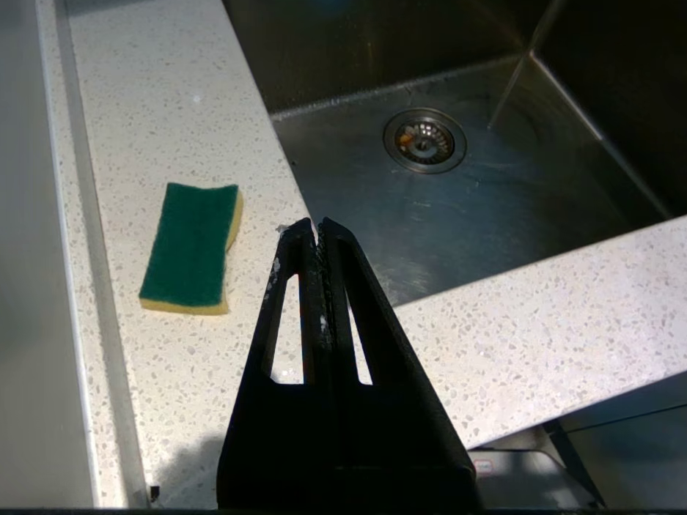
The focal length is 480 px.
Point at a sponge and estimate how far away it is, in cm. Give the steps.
Location: (201, 212)
Edges: (153, 242), (225, 251)
Span in pixels = sqrt((225 - 153)**2 + (251 - 242)**2) = 73 px
Actual span ~ 5.9 cm
Depth = focal length * actual span / span in pixels = 480 * 5.9 / 73 = 38.8 cm
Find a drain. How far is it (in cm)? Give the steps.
Location: (423, 136)
Edges: (383, 141), (465, 141)
Span in pixels = 465 - 383 = 82 px
Actual span ~ 11.7 cm
Depth = focal length * actual span / span in pixels = 480 * 11.7 / 82 = 68.5 cm
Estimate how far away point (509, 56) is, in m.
0.734
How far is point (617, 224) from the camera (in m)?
0.597
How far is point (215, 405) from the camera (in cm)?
30.5
